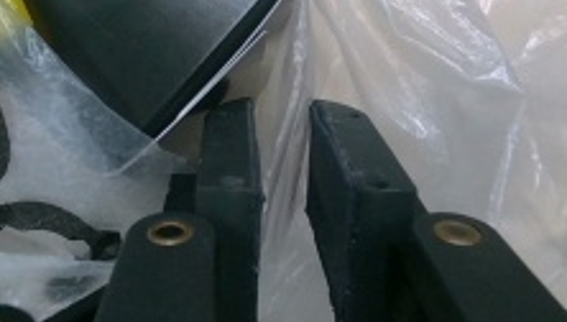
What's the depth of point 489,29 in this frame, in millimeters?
I'd say 150 millimeters.
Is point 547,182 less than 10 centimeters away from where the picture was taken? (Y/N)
N.
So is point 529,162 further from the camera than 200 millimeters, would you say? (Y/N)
N.
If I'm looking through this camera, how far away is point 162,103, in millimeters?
99 millimeters or so.
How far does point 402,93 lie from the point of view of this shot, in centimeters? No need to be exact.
Maybe 14 centimeters.
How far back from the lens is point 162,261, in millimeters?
Maybe 68 millimeters.
